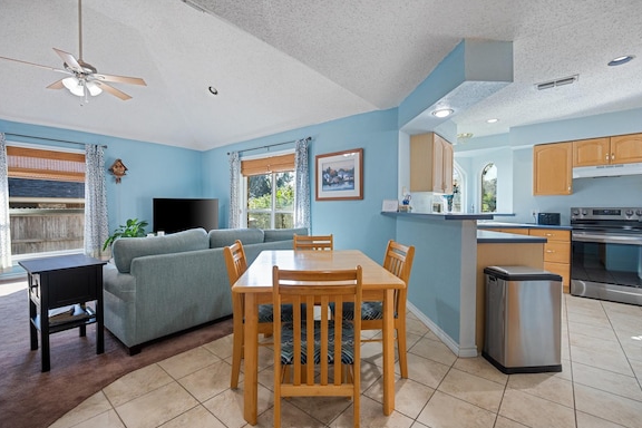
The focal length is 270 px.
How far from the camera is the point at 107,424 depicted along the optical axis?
5.04ft

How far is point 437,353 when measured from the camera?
2195 mm

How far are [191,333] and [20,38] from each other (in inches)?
159

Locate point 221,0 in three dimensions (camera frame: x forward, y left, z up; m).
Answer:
(1.74, 0.63, 1.36)

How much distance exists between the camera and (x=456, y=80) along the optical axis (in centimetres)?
211

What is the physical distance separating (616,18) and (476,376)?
2.57m

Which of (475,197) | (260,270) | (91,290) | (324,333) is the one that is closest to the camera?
(324,333)

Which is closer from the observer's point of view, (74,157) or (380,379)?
(380,379)

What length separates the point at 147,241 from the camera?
235 cm

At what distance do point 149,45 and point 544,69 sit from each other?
476 cm

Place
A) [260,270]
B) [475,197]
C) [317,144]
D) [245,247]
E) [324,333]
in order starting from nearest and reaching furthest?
[324,333] < [260,270] < [245,247] < [317,144] < [475,197]

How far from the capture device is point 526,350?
1912mm

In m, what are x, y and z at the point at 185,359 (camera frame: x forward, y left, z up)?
(2.16, 1.04, -1.12)

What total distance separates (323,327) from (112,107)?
5.41 m

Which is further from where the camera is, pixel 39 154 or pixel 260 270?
pixel 39 154

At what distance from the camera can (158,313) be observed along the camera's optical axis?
2.33 m

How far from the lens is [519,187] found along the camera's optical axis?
4411 mm

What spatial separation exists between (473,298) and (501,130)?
3580mm

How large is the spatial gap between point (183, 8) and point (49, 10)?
155 cm

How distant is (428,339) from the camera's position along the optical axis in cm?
244

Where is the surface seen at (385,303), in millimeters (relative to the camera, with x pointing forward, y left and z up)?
(1526, -361, -500)

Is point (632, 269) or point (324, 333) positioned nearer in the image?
point (324, 333)

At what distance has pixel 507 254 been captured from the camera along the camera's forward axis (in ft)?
7.25
